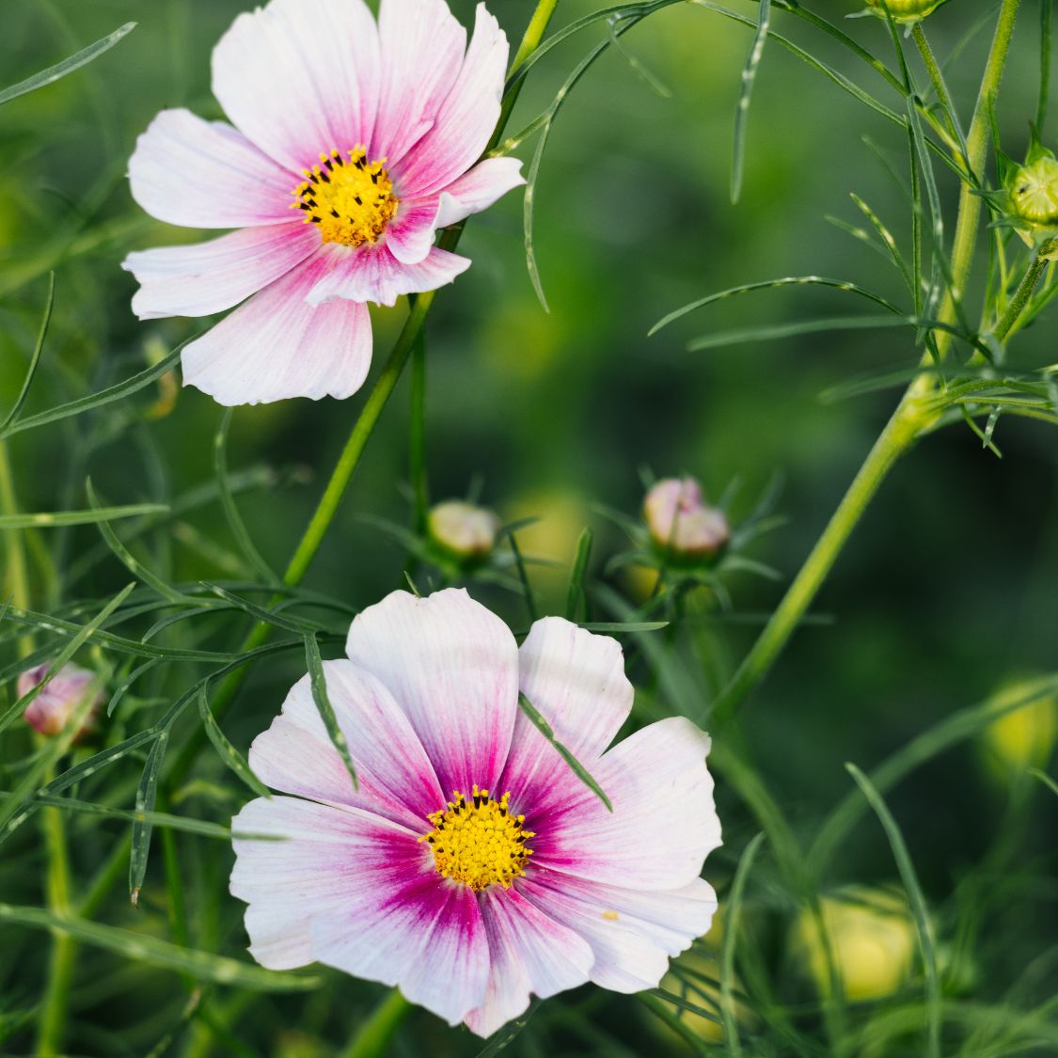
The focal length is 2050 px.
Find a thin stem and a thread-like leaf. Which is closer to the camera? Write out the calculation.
Thin stem: pixel (419, 434), depth ≈ 33.8 cm
Thread-like leaf: pixel (327, 705), depth ≈ 28.0 cm
Compare the depths: 28.0 < 33.8
Closer to the camera: thread-like leaf
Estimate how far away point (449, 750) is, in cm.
31.2
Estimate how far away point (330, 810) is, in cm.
30.1
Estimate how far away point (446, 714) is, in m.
0.307
